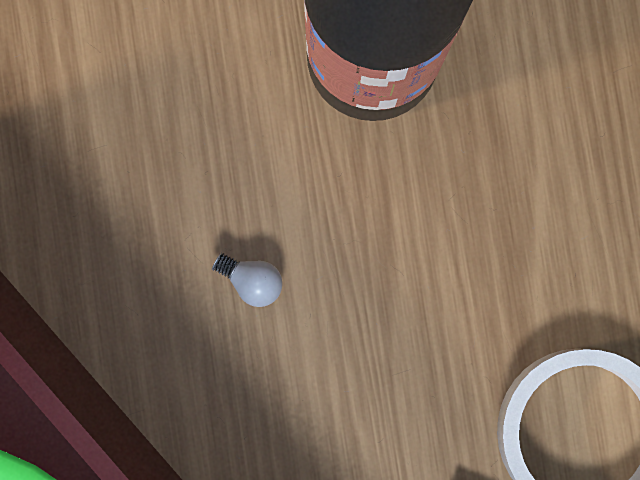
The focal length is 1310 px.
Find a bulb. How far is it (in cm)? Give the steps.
Location: (251, 279)
Edges: (215, 262), (279, 293)
Size in pixels = sqrt((279 - 215)**2 + (293 - 262)**2) = 71 px
True size ~ 3.9 cm
Distance = focal length * true size / size in pixels = 1310 * 3.9 / 71 = 72.0 cm
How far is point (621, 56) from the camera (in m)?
0.749
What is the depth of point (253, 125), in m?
0.747
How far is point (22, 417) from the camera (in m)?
0.734
